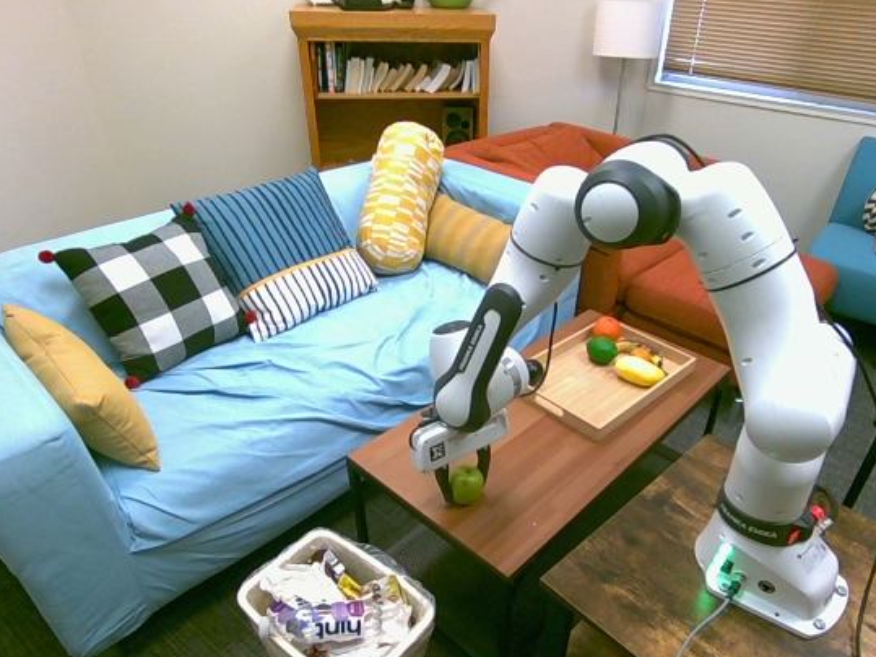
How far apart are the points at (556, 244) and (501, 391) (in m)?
0.253
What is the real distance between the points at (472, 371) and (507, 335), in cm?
8.3
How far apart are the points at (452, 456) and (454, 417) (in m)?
0.195
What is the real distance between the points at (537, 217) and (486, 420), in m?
0.313
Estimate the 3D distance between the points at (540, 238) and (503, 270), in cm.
7.7
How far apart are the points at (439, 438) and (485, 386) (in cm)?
21.6
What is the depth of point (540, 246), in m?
0.879
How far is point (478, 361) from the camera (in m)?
0.953
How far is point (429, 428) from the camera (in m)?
1.140
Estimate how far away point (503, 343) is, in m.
0.927
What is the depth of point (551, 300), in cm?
93.0
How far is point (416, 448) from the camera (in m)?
1.134
